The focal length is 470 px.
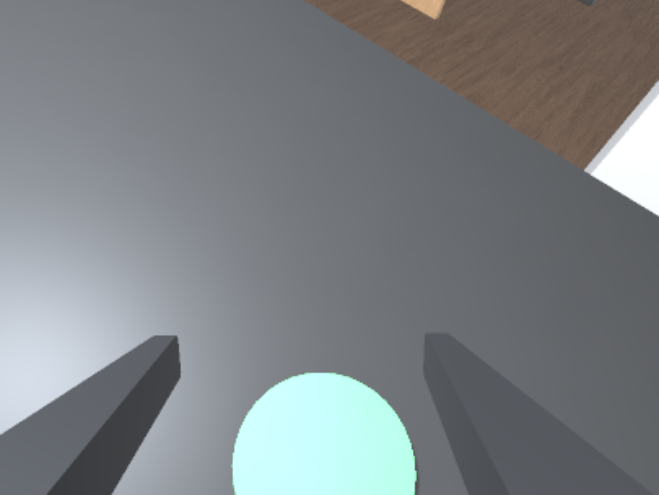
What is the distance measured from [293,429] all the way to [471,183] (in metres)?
0.24

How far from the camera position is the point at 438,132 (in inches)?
16.34

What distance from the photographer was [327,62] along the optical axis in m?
0.45

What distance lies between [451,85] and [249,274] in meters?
1.86

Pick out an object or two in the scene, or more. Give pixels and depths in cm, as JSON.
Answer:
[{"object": "coaster", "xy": [322, 461], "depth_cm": 22.2}]

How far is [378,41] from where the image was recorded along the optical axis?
2.03 m

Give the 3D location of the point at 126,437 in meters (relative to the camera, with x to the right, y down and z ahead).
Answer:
(-0.040, 0.037, 0.093)

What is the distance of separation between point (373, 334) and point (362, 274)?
0.140 feet

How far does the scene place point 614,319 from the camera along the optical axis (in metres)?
0.32

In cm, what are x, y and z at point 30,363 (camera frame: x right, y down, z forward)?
(-14.3, 5.6, 22.7)

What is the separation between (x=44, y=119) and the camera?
1.077 ft

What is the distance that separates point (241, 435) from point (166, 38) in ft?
1.15

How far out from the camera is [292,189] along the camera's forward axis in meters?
0.34

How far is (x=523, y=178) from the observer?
399 mm

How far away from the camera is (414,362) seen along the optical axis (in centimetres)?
26.9
